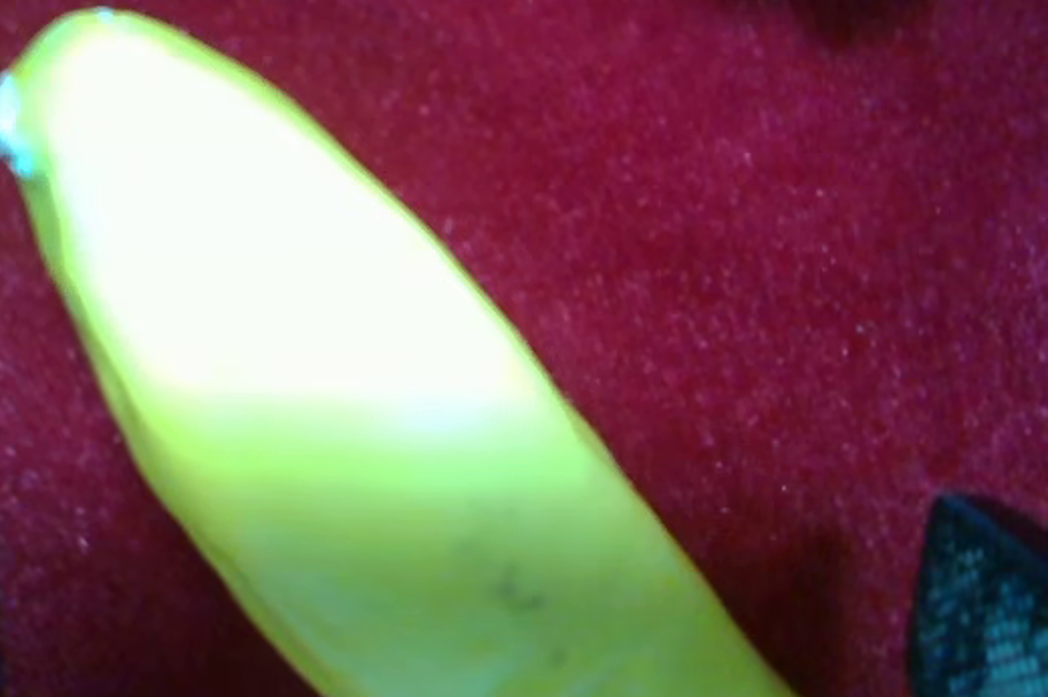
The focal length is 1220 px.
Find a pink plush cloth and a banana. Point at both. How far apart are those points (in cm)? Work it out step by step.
Pink plush cloth: at (728, 142), depth ≈ 13.0 cm
Banana: at (406, 504), depth ≈ 9.4 cm
Difference in the image plane ≈ 4.6 cm
Depth difference = 13.0 − 9.4 = 3.6 cm
Total distance = √(difference in the image plane² + depth difference²) = √(4.6² + 3.6²) = 5.8 cm
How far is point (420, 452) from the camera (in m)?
0.093
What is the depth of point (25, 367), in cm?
11.9
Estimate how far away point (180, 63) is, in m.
0.091
